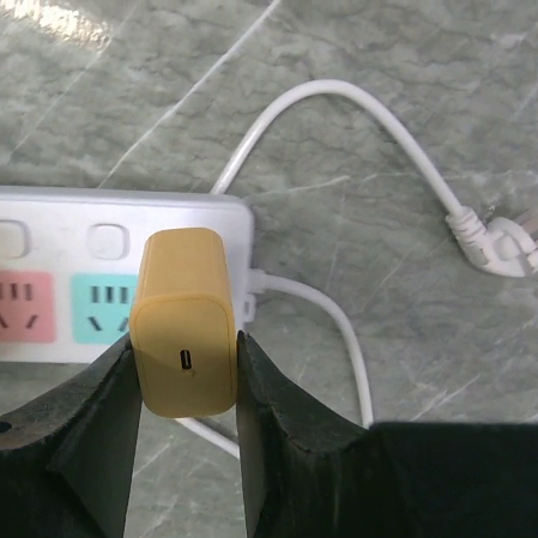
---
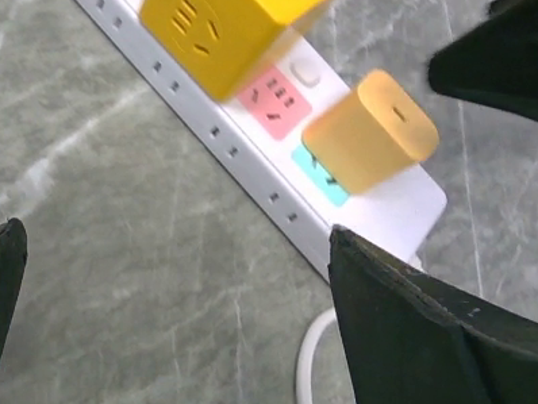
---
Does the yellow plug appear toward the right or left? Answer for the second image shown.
Right
